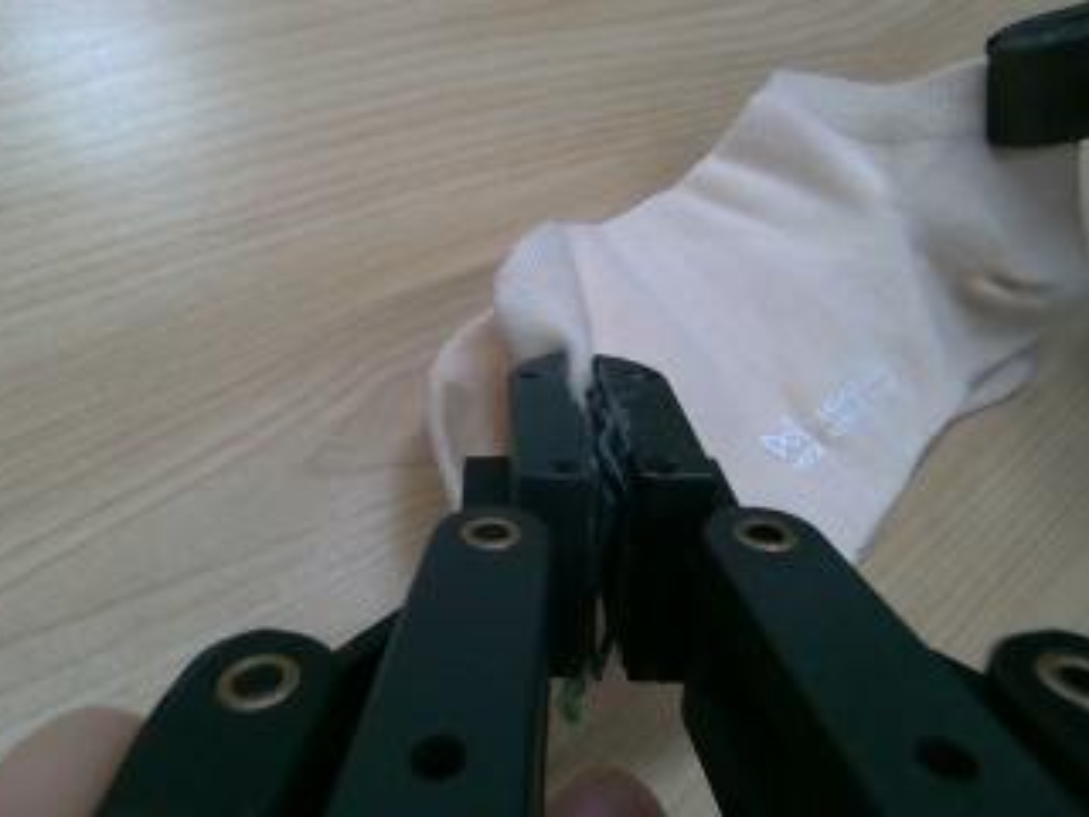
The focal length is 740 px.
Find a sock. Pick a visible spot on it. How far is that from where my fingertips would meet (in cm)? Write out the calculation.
Where the fingertips would meet: pixel (573, 422), depth ≈ 11.2 cm
Sock: pixel (838, 280), depth ≈ 17.0 cm
Ahead = object depth − fingertip depth = 17.0 − 11.2 = 5.8 cm
Right of the fingertips ≈ 6.6 cm
Down from the fingertips ≈ -3.1 cm
Total distance = √(ahead² + right² + down²) = √(5.8² + 6.6² + (-3.1)²) = 9.3 cm
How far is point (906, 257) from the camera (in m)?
0.17
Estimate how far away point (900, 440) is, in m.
0.16
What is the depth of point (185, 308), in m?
0.14
